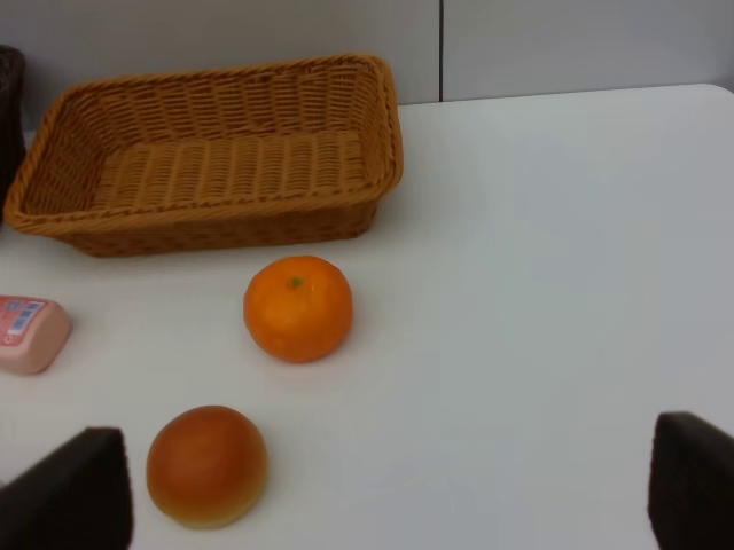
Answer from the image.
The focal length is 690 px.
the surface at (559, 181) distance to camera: 57.1 cm.
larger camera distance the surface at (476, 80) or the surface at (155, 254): The surface at (476, 80).
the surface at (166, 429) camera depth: 37.7 cm.
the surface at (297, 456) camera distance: 42.0 cm.
